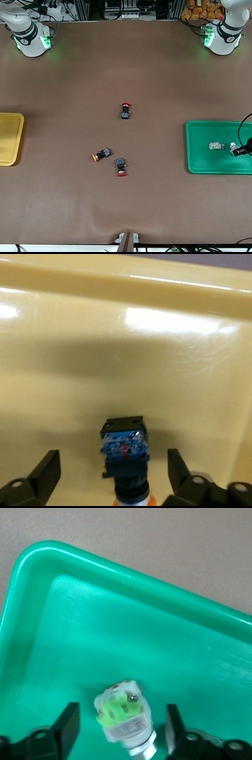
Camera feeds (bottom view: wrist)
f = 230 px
**Question:** how about the green button at (125,718), is it farther than 43 centimetres from the camera
Return a boolean.
**Answer:** false

**Question:** What's the distance to pixel (183,753) from the camera position? Round it. Write numbers in words.
**Answer:** ten centimetres

**Question:** Along the viewing direction, how far away is pixel (162,702)? Round it. Write numbers in words.
**Answer:** twenty centimetres

**Question:** does the camera sit more than 9 centimetres from pixel (223,559)
Return a boolean.
**Answer:** true

**Question:** does the camera sit more than 10 centimetres from pixel (44,678)
Return a boolean.
**Answer:** true

